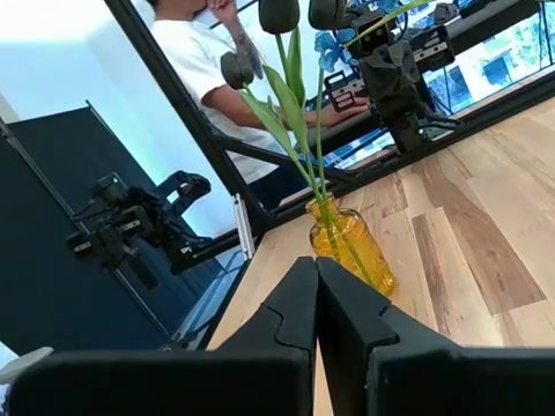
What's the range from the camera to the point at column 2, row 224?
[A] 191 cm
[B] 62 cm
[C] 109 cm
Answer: [A]
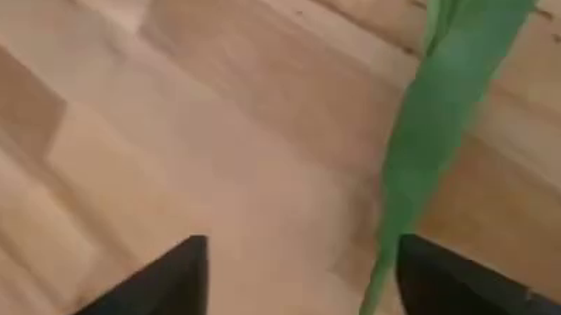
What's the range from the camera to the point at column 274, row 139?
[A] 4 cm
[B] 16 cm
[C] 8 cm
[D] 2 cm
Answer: [B]
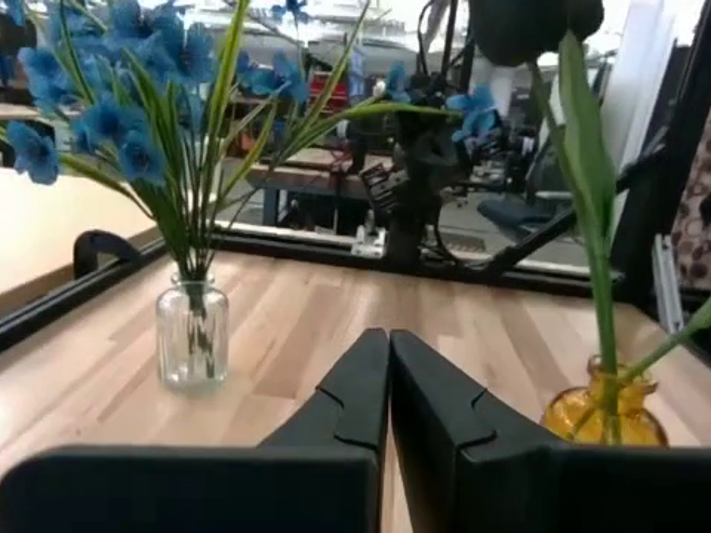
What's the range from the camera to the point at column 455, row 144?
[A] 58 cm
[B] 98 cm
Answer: [A]
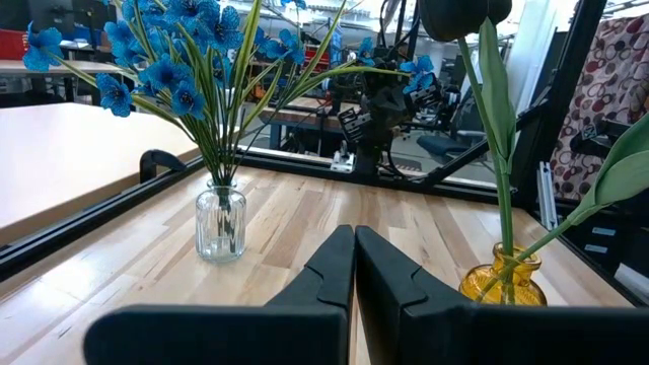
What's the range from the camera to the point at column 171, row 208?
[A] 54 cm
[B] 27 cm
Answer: [A]
